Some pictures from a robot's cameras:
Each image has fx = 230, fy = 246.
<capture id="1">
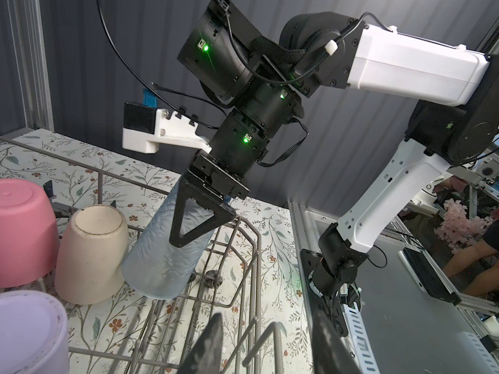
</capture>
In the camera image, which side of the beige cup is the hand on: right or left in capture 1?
right
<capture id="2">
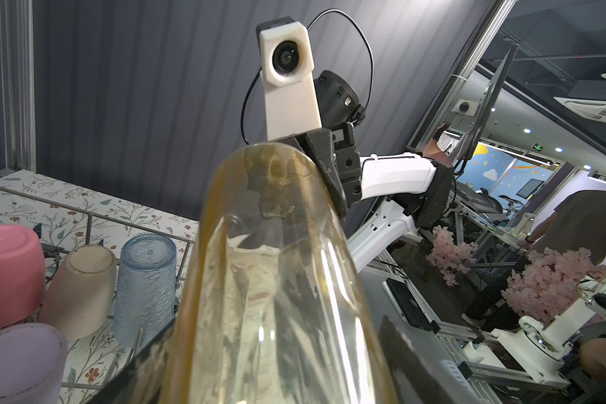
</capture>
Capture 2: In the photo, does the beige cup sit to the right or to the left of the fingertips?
left
